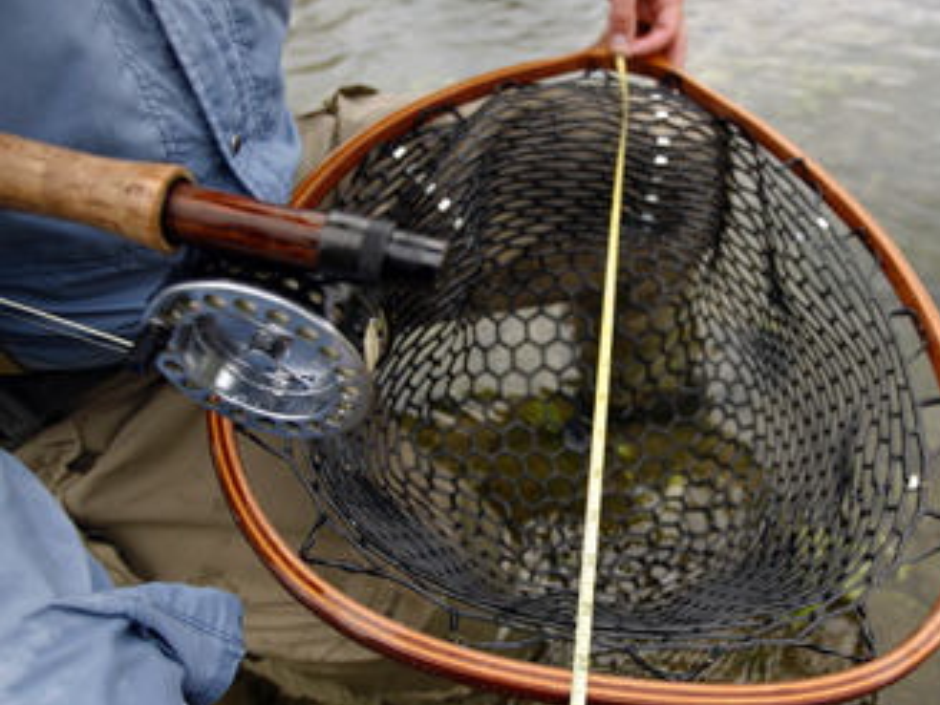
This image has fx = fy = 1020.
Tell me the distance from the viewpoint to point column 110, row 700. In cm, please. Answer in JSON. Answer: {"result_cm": 27.7}
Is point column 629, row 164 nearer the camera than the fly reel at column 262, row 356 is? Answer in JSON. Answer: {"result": false}
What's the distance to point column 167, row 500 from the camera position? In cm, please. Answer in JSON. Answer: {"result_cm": 47.8}
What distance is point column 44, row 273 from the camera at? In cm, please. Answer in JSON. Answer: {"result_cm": 40.2}
